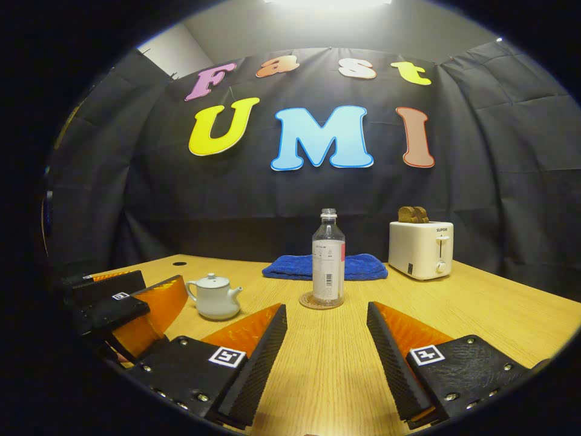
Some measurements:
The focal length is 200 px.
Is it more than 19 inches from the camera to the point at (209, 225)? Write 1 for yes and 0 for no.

1

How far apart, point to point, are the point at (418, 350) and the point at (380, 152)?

about 662 millimetres

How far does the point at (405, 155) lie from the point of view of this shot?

about 555 millimetres

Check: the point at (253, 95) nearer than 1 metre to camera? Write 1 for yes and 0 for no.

1

